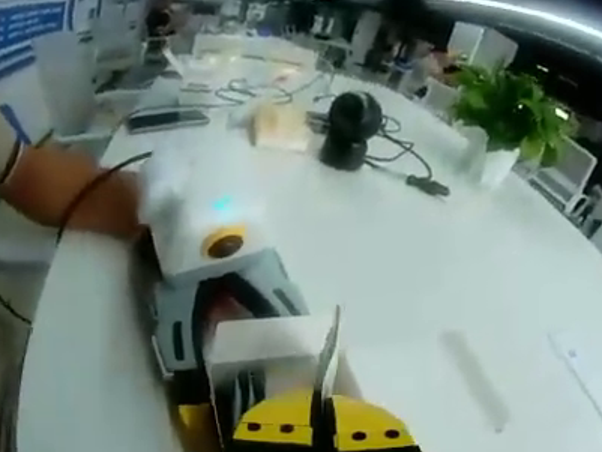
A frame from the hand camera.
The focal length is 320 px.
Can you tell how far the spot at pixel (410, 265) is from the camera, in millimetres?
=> 377 millimetres
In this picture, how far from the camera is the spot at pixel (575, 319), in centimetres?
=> 35.1 centimetres
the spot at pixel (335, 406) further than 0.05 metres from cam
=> yes
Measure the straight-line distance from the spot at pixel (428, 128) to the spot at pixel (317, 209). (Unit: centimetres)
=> 85.7 centimetres
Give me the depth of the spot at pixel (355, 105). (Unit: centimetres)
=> 50.4 centimetres
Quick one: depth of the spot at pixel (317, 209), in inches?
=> 16.9 inches
